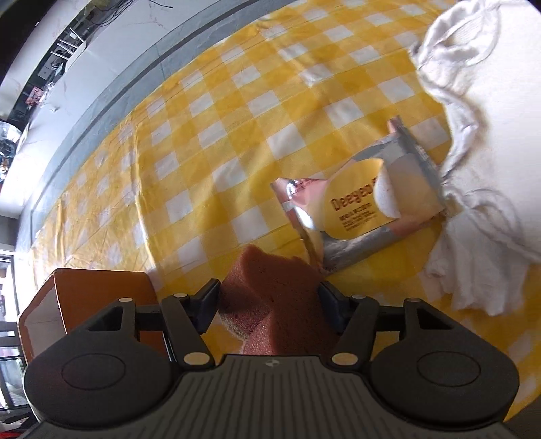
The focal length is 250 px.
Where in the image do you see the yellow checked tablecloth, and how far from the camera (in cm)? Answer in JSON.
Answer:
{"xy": [203, 135], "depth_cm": 24.8}

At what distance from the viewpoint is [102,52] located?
862mm

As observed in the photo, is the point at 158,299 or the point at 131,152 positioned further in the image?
the point at 131,152

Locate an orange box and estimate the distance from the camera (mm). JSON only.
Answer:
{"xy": [94, 304], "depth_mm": 164}

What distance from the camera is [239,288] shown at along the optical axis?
0.405ft

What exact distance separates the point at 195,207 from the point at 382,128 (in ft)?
0.607

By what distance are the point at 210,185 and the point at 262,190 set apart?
0.176 feet

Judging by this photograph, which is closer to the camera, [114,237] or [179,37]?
[114,237]

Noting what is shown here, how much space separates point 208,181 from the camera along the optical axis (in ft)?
0.773

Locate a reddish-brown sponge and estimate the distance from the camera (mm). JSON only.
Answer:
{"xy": [270, 297], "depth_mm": 121}

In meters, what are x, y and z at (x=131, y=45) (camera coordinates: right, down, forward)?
(-0.744, -0.957, 0.929)

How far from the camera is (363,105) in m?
0.200

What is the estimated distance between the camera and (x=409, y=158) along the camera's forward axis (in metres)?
0.150

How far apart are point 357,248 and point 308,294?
0.192 feet

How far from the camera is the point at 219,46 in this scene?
0.271m

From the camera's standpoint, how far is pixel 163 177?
0.834 ft

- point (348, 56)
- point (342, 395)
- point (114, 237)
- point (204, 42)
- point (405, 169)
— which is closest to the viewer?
point (342, 395)

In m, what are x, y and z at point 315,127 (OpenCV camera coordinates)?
(0.039, -0.087, 0.210)

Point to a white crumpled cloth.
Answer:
(479, 135)

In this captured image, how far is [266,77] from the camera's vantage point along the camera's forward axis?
236mm

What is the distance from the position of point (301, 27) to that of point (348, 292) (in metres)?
0.298
